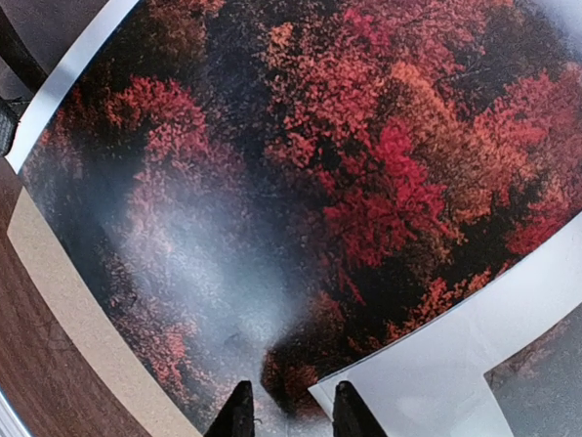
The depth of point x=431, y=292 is 87 millimetres.
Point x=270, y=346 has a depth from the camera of 99 millimetres.
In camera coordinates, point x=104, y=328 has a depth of 117 millimetres.
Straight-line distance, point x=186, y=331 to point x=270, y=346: 31 millimetres.
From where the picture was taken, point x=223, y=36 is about 99 millimetres away.
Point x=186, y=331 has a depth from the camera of 107 millimetres.
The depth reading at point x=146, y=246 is 109 millimetres.
